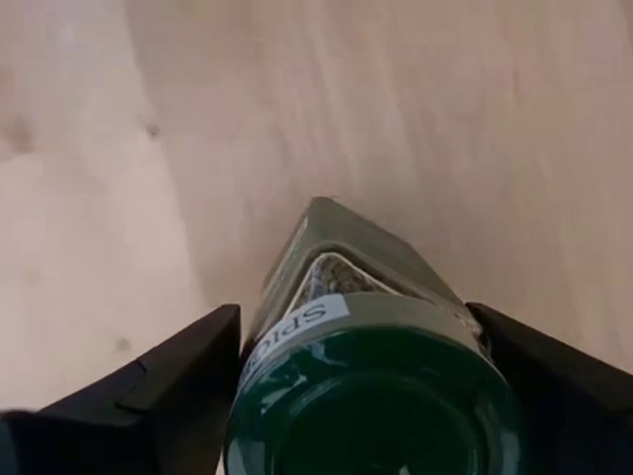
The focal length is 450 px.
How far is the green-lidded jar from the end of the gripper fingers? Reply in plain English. The green-lidded jar sits 47 mm from the gripper's fingertips.
